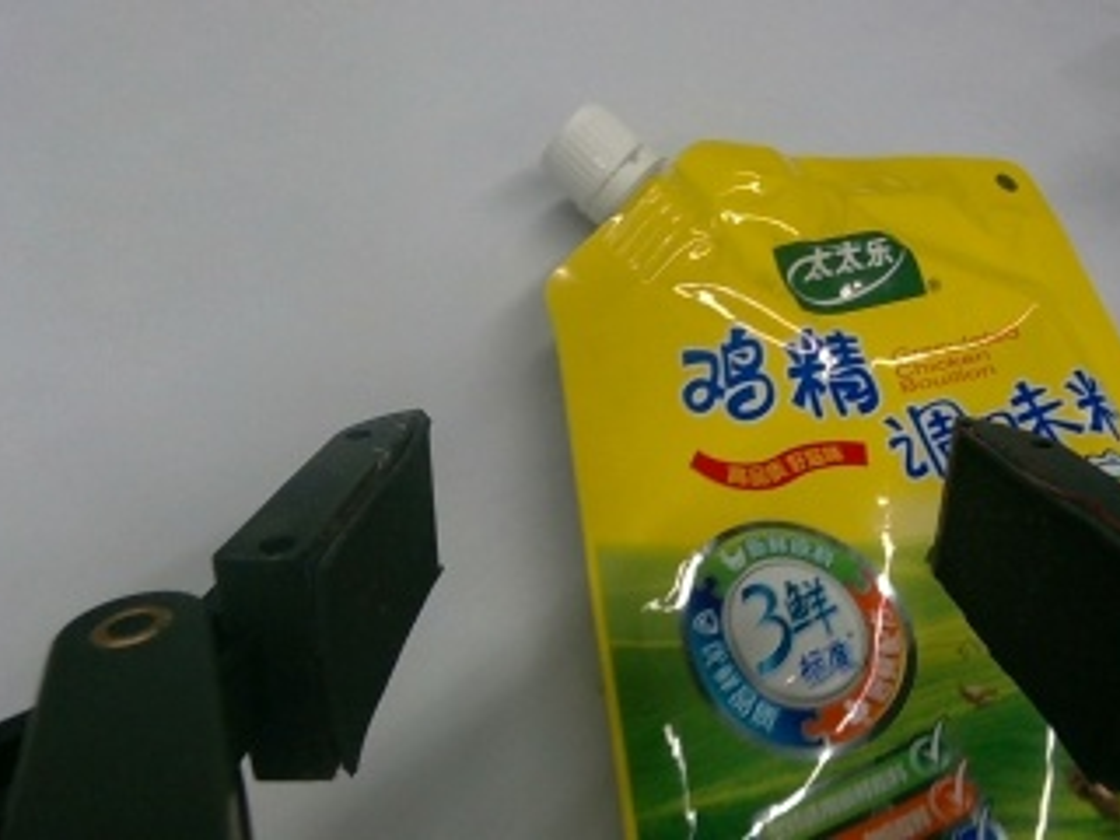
Counting the pouch and the white cap located at <600, 159>, how many lie further right in the image than the white cap located at <600, 159>: one or none? Answer in JSON.

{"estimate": "one"}

In image pixels, stepping by dx = x of the pouch minus x of the white cap located at <600, 159> moves you which way, left or right? Answer in JSON.

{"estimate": "right"}

Sliding a ruler held flat across the picture from its bottom edge upward, which of the white cap located at <600, 159> or the pouch does the ruler reach first? Answer in JSON.

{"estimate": "the pouch"}

